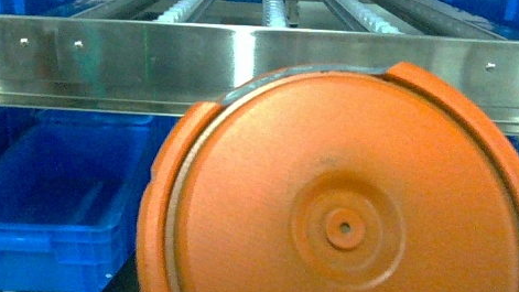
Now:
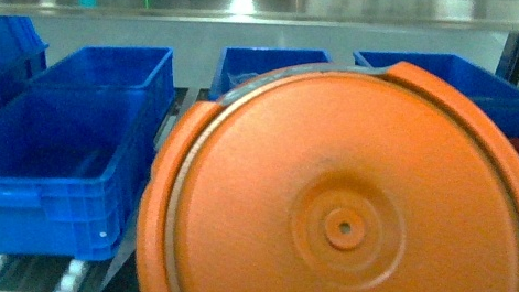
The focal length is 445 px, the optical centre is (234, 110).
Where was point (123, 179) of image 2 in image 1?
[128, 220]
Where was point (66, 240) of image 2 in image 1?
[74, 280]
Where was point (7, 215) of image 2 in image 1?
[19, 257]
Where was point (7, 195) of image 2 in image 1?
[20, 240]
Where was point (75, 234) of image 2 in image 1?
[83, 275]
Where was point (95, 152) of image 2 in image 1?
[100, 184]
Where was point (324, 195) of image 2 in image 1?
moved
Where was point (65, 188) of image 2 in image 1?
[74, 235]
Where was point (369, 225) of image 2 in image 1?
moved
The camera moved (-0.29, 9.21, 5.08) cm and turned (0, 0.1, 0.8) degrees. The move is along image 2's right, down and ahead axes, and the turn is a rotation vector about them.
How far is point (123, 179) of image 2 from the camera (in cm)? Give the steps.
Same point in image 1: (128, 220)
Lens distortion: small
Without the rotation = (128, 220) rotated by (0, -0.1, -0.8) degrees = (129, 222)
Disparity in y = 222 − 179 = 43 px
Pixels from centre = 222 − 110 = 112 px
Depth = (focal length × move down − pixels from centre × move ahead) / disparity = (445 × 9.21 − 112 × 5.08) / 43 = (4098.45 − 568.96) / 43 = 3529.49 / 43 = 82.1 cm
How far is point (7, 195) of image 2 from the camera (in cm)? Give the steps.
Same point in image 1: (20, 240)
Lens distortion: small
Without the rotation = (20, 240) rotated by (0, -0.1, -0.8) degrees = (21, 243)
Disparity in y = 243 − 195 = 48 px
Pixels from centre = 243 − 110 = 133 px
Depth = (focal length × move down − pixels from centre × move ahead) / disparity = (445 × 9.21 − 133 × 5.08) / 48 = (4098.45 − 675.64) / 48 = 3422.81 / 48 = 71.3 cm
